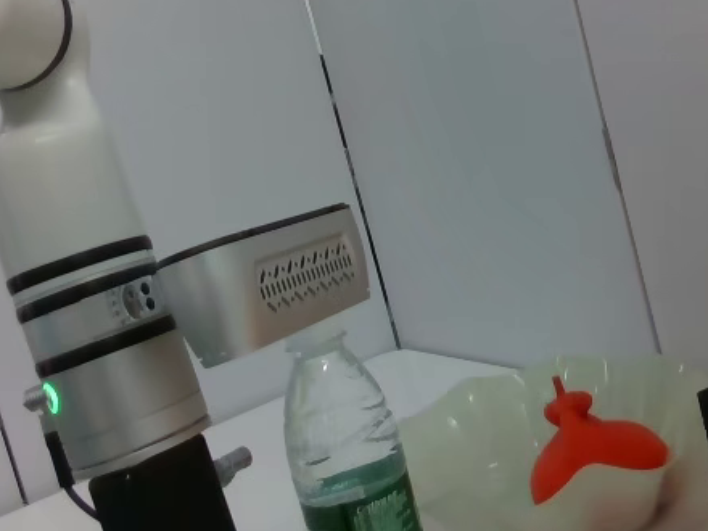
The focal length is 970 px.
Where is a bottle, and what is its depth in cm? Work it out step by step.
Position in the image: (348, 464)
Endpoints: (289, 469), (399, 442)
Apparent size = √((399 - 289)² + (469 - 442)²) = 113 px
Physical size ≈ 6.0 cm
Distance from the camera = focal length × physical size / apparent size = 970 × 6.0 / 113 = 51.5 cm
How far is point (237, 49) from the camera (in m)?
1.011
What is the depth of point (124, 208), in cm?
42.0
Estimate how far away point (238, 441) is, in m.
0.906
